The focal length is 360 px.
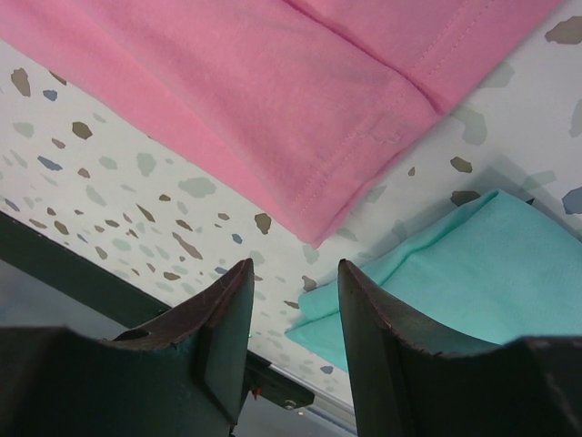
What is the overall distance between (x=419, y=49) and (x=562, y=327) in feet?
0.522

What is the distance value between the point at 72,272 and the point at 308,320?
271mm

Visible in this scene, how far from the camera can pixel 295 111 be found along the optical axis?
0.164 m

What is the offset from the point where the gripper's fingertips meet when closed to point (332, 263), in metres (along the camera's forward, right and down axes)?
(0.084, 0.024, 0.008)

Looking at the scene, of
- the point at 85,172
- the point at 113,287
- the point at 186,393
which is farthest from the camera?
the point at 113,287

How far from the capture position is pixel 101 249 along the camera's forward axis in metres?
0.330

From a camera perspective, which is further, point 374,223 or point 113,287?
point 113,287

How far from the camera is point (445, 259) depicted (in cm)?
17.3

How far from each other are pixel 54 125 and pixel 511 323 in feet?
0.980

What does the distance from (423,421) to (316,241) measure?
0.530ft

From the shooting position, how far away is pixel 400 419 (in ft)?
0.219

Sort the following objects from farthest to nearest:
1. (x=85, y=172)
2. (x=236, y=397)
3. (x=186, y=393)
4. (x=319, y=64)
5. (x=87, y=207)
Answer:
(x=87, y=207) > (x=85, y=172) > (x=319, y=64) > (x=236, y=397) > (x=186, y=393)

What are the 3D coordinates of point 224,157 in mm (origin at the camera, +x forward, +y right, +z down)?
(197, -41, -37)

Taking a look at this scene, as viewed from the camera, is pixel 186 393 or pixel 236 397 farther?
pixel 236 397

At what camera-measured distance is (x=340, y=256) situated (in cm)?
22.6

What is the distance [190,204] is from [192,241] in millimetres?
42

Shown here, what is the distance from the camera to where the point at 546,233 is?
0.149m

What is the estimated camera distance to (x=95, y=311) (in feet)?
1.459

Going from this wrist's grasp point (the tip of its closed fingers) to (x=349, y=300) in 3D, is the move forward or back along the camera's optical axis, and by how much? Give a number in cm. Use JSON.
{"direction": "back", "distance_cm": 3.2}

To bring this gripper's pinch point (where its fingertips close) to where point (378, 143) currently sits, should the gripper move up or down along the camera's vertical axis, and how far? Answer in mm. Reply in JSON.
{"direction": "up", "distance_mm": 53}

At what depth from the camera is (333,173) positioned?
0.590 ft

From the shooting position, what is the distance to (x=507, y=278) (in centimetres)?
17.1

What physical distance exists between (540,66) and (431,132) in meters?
0.042

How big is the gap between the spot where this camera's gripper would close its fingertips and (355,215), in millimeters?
62

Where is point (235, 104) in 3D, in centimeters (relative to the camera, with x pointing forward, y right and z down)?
(17.1, -3.0, -5.7)

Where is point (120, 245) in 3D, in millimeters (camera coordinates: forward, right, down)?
(310, -155, 18)

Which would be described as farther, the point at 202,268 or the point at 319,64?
the point at 202,268
